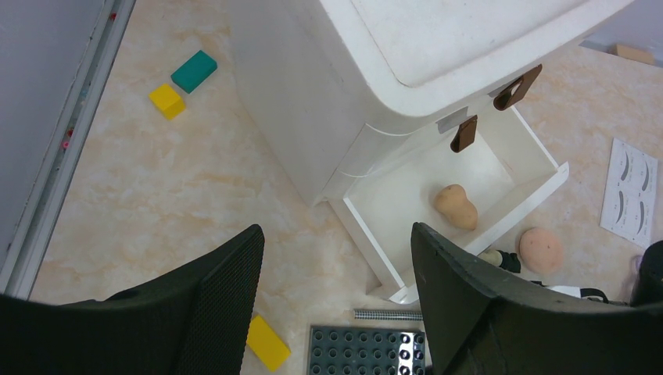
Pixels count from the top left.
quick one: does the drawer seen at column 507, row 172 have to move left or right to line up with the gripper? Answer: Left.
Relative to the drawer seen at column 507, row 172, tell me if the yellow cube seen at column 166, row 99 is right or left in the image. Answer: Left.
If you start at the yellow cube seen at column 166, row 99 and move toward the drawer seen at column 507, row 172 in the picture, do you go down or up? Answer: Down.
